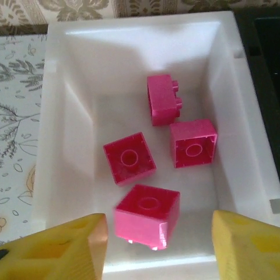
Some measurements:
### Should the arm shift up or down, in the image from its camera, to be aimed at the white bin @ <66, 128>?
Up, as the camera sees it.

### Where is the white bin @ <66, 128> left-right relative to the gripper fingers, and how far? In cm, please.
Best guess: 5.5 centimeters to the left.

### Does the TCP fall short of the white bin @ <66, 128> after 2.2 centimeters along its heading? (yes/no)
yes

